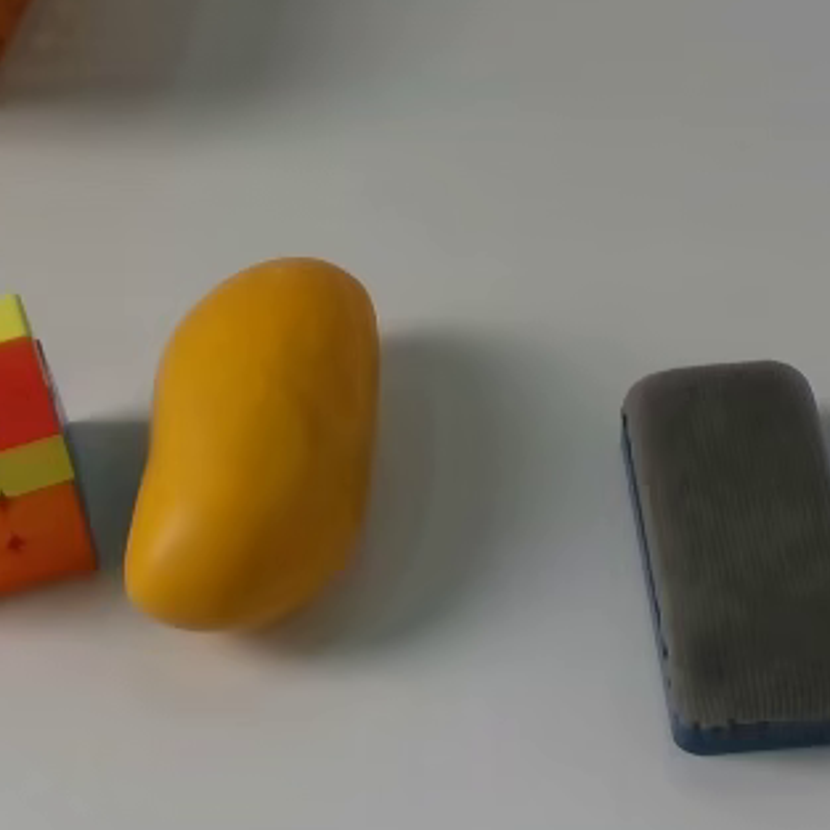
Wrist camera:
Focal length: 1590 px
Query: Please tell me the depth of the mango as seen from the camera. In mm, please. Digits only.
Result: 397
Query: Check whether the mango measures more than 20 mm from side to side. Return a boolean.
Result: True
